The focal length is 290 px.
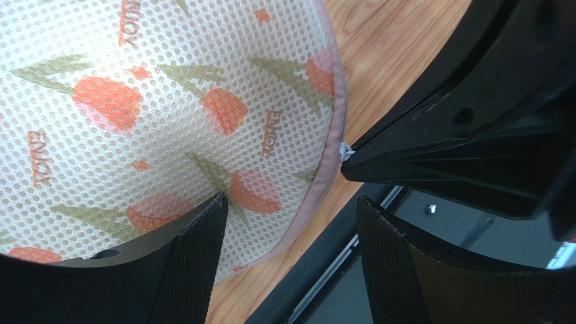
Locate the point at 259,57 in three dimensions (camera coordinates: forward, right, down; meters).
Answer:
(0.131, -0.014, -0.049)

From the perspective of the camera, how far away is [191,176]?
13.6 cm

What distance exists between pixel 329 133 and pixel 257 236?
0.213ft

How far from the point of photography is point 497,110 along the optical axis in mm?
66

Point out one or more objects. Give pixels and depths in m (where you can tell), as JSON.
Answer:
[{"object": "black base rail", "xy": [317, 270], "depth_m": 0.186}, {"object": "tulip-print mesh bag", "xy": [168, 101]}]

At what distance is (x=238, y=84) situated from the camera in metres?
0.133

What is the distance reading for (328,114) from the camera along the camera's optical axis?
0.458 ft

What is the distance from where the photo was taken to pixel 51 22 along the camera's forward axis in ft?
0.383

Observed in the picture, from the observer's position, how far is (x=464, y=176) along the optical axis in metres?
0.108

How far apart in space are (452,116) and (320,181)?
0.074 m

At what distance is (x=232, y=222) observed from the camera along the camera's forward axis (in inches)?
5.81

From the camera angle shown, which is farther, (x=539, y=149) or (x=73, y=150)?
(x=73, y=150)

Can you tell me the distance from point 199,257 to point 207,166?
0.154 feet

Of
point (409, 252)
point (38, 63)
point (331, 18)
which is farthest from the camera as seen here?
point (331, 18)

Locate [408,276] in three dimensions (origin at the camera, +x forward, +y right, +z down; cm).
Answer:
(8.1, 3.3, 3.1)

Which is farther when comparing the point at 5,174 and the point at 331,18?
the point at 331,18

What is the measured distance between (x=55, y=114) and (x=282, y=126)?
95mm

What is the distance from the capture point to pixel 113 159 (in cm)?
12.6
